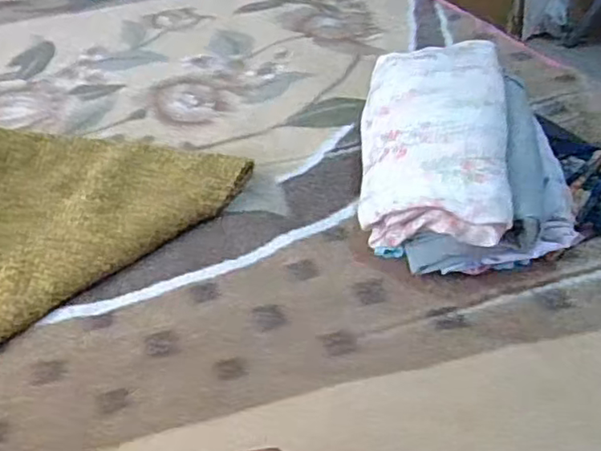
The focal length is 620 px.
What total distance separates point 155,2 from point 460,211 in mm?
1046

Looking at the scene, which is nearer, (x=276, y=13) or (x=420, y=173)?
(x=420, y=173)

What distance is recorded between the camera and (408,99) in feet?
2.32

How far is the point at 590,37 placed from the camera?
2.22m

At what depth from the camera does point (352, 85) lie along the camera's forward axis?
99.3cm

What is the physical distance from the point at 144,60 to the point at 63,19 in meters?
0.30

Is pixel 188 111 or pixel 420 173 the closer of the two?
pixel 420 173

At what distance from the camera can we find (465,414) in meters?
0.53

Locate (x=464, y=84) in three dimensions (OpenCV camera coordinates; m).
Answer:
(0.184, -0.157, 0.693)

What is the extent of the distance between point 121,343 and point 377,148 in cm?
34.4

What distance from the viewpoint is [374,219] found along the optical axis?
634mm

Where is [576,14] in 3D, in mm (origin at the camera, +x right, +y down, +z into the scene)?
(1005, -767, 2261)

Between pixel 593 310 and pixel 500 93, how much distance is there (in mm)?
248

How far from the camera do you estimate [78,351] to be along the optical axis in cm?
60.3

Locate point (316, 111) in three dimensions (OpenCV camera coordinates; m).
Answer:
(0.024, -0.172, 0.931)

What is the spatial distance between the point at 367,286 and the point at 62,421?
316mm

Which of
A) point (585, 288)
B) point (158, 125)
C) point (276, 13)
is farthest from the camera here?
point (276, 13)

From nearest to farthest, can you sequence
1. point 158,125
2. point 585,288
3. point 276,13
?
point 585,288
point 158,125
point 276,13

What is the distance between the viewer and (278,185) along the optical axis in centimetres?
79.9

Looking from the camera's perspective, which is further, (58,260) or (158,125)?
(158,125)

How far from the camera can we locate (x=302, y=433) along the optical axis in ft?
1.68

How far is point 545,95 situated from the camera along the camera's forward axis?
34.93 inches

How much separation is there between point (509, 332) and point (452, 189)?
145 mm
